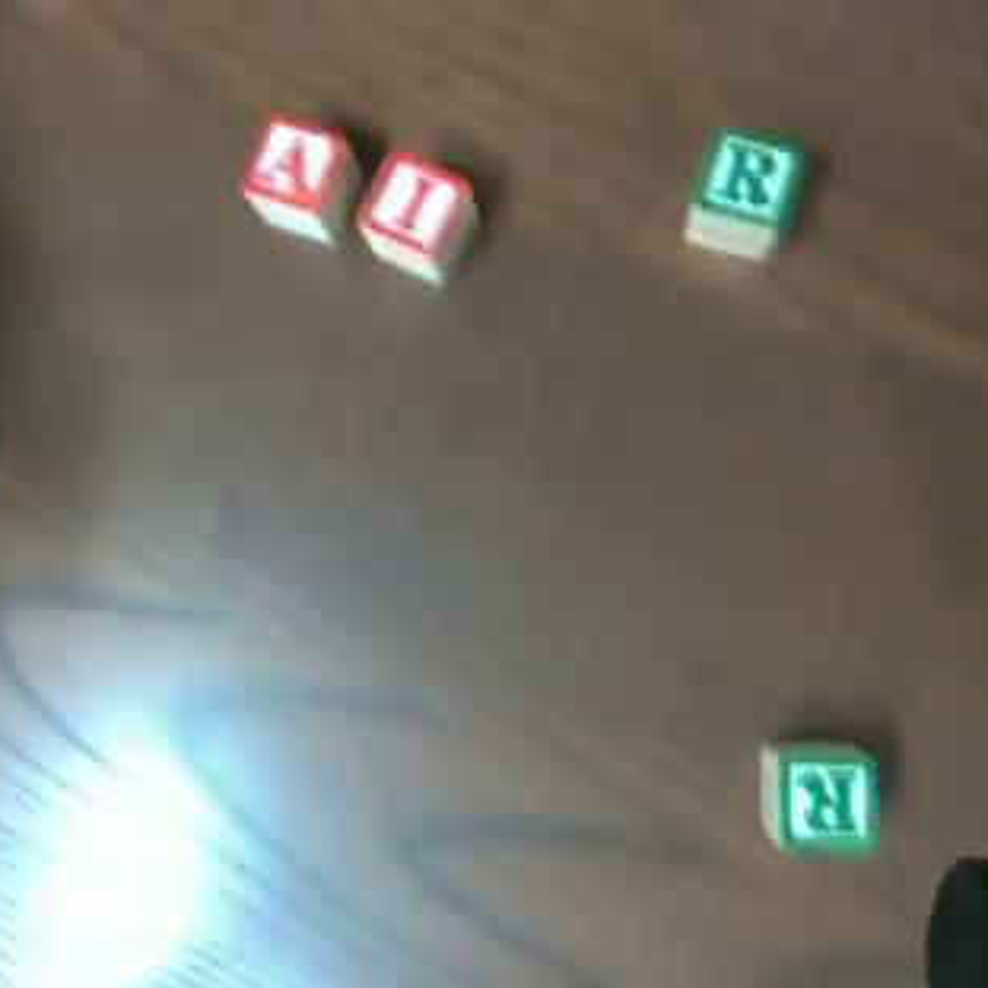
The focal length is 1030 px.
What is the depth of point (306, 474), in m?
0.388
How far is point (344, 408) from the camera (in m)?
0.387
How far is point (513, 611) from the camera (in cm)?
37.3
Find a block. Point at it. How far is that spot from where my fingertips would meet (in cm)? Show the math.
Where the fingertips would meet: at (410, 945), depth ~ 9.5 cm
Block: at (751, 179), depth ~ 33.8 cm
Ahead = object depth - fingertip depth = 33.8 - 9.5 = 24.3 cm
Right of the fingertips ~ 11.2 cm
Down from the fingertips ~ -16.3 cm
Straight-line distance = sqrt(ahead**2 + right**2 + down**2) = sqrt(24.3**2 + 11.2**2 + (-16.3)**2) = 31.3 cm
